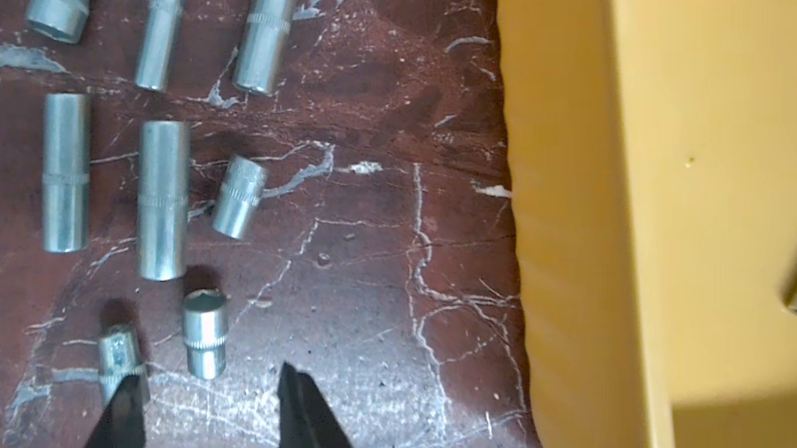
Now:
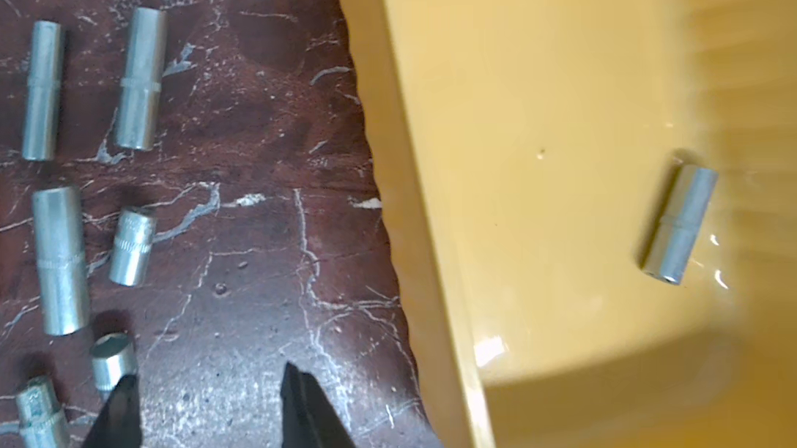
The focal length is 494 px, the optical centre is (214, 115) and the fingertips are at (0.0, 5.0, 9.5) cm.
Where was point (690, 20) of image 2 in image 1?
out of view
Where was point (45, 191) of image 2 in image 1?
[158, 123]
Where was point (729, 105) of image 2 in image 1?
out of view
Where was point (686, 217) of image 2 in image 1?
out of view
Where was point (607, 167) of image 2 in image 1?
[760, 188]
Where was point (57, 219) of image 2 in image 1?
[167, 155]
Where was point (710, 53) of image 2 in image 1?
out of view
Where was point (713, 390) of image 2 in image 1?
out of view
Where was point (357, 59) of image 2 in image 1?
[506, 29]
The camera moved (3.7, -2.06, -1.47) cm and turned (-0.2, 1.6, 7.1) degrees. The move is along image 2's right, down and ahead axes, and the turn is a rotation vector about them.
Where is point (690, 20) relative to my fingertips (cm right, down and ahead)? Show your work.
In image 1: out of view, so can't triangulate
Depth ≈ 20.1 cm
Right of the camera ≈ 19.4 cm
Down from the camera ≈ -3.6 cm
From the fingertips = (right, down, depth) - fingertips = (19.4, -3.6, 20.1) - (0.0, 5.0, 9.5) = (19.4, -8.6, 10.6) cm
Between the fingers? no
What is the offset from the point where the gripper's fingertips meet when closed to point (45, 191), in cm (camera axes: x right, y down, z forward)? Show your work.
In image 1: (158, 123)
Lens distortion: small
With the camera's turn undone = (158, 123) rotated by (0.2, -1.6, -7.1) degrees = (145, 129)
Shift in x = 145 - 45 = 100 px
Pixels from centre = 145 - 214 = -69 px
Depth = (focal length · move right - pixels from centre · move ahead) / shift = (494 · 3.7 - (-69) · (-1.47)) / 100 = (1827.8 - 101.43) / 100 = 1726.37 / 100 = 17.3 cm
Right of the camera ≈ -5.9 cm
Down from the camera ≈ 2.5 cm
From the fingertips = (right, down, depth) - fingertips = (-5.9, 2.5, 17.3) - (0.0, 5.0, 9.5) = (-5.9, -2.5, 7.8) cm
Between the fingers? no
